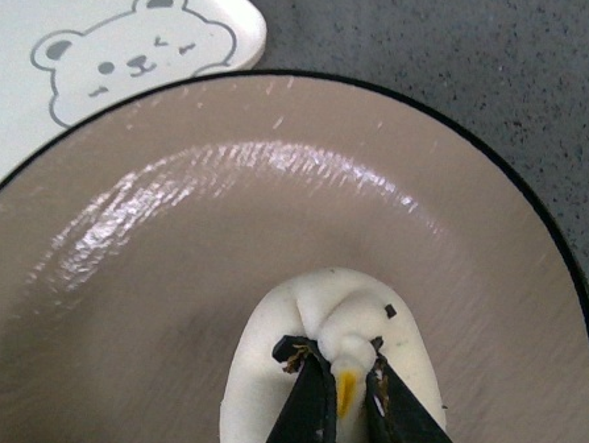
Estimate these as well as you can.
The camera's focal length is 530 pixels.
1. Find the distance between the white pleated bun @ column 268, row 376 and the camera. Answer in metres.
Looks like 0.099 metres.
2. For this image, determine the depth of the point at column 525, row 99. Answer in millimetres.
Somewhere near 268 millimetres.
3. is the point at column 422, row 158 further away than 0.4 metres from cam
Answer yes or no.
No
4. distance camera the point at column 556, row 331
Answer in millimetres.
The point at column 556, row 331 sits about 155 millimetres away.
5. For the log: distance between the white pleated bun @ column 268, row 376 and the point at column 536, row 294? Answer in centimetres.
approx 10.4 centimetres
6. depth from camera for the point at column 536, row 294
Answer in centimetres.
It's roughly 16.3 centimetres from the lens.
